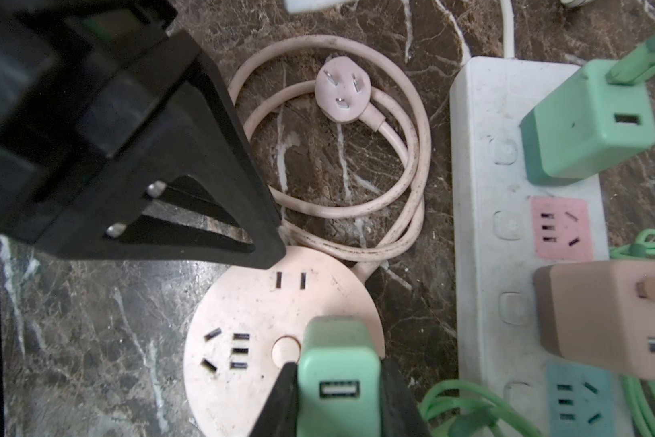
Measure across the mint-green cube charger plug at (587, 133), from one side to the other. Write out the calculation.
True span ≈ 4.3 cm
Opposite edges: (563, 82), (604, 169)
Span in the image = sqrt((604 - 563)^2 + (169 - 82)^2) = 96 px
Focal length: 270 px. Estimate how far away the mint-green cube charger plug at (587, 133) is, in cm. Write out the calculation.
Distance = focal length * true span / span in the image = 270 * 4.3 / 96 = 12.1 cm
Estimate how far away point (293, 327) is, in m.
0.138
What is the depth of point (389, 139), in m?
0.181
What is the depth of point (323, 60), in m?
0.200
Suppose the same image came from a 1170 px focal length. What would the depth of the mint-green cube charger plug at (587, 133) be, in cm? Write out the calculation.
Distance = focal length * true span / span in the image = 1170 * 4.3 / 96 = 52.4 cm
